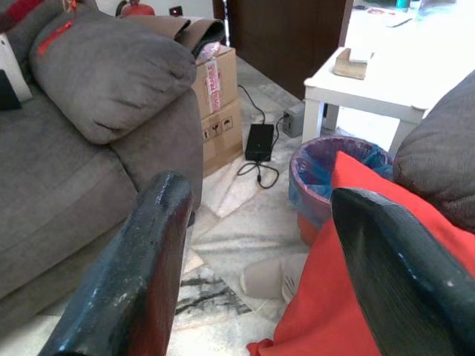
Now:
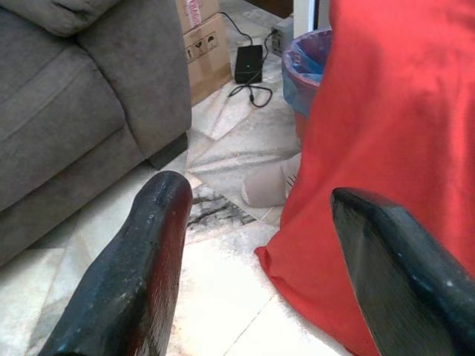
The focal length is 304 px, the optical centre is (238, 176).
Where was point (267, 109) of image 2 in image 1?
[272, 191]
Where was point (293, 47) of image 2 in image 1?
[300, 153]
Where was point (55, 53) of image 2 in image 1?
[88, 156]
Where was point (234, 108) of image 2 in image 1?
[241, 186]
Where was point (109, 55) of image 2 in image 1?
[134, 156]
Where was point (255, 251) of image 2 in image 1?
[248, 347]
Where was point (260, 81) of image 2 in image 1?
[268, 160]
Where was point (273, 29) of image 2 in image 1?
[285, 113]
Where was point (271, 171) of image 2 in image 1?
[270, 265]
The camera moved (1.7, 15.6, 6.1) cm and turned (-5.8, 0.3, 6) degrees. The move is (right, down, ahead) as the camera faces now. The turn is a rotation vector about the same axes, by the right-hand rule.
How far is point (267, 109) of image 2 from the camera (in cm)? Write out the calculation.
Same point in image 1: (272, 191)
Lens distortion: small
Without the rotation = (272, 191) rotated by (5.8, -0.3, -6) degrees = (270, 157)
Parallax in y = 157 - 109 = 48 px
Pixels from centre = 157 - 176 = -19 px
Depth = (focal length × move down - pixels from centre × move ahead) / parallax = (304 × 15.6 - (-19) × 6.1) / 48 = (4742.4 - (-115.9)) / 48 = 4858.3 / 48 = 101.2 cm
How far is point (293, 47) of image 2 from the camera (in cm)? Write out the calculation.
Same point in image 1: (300, 153)
Lens distortion: small
Without the rotation = (300, 153) rotated by (5.8, -0.3, -6) degrees = (295, 115)
Parallax in y = 115 - 47 = 68 px
Pixels from centre = 115 - 176 = -61 px
Depth = (focal length × move down - pixels from centre × move ahead) / parallax = (304 × 15.6 - (-61) × 6.1) / 68 = (4742.4 - (-372.1)) / 68 = 5114.5 / 68 = 75.2 cm
